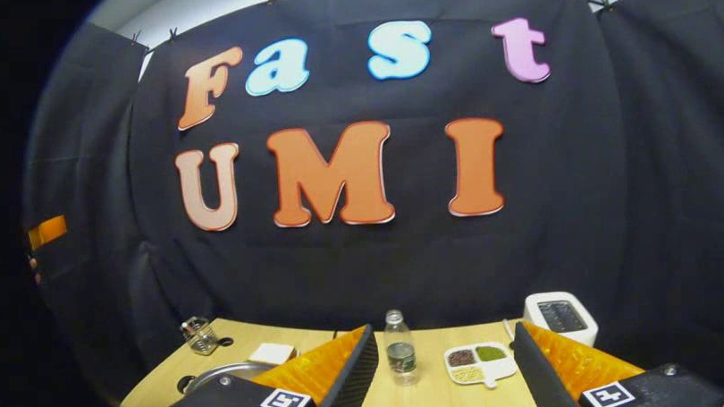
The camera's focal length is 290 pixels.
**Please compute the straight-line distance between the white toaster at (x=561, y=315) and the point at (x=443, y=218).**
43.3 cm

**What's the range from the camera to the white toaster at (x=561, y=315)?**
41.5 cm

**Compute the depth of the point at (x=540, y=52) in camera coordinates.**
66.2 cm

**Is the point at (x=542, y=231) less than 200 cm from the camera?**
yes

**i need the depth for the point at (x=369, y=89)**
75.2 cm

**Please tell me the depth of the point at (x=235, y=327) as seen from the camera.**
80.3 cm

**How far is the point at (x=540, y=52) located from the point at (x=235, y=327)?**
141.2 cm

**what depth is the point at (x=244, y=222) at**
84.5 cm

